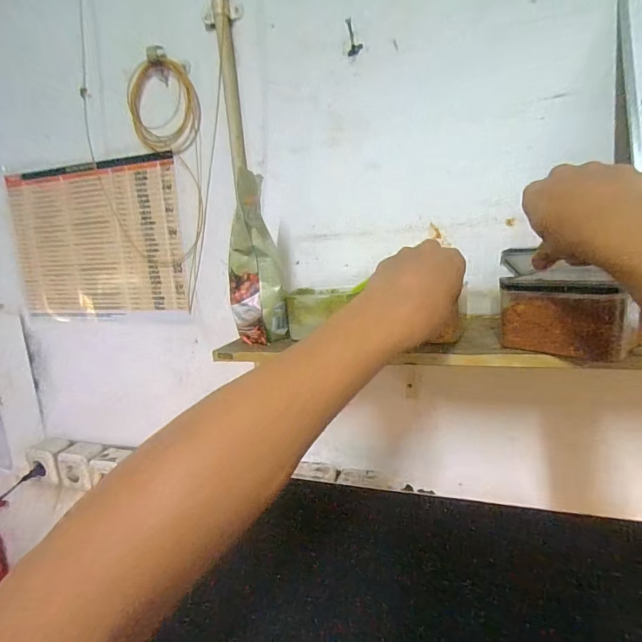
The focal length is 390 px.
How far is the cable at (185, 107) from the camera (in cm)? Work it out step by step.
Endpoints: (164, 55), (164, 152)
Physical span ≈ 15.8 cm
Apparent span = 152 - 55 = 97 px
Depth = focal length * physical span / apparent span = 390 * 15.8 / 97 = 63.5 cm
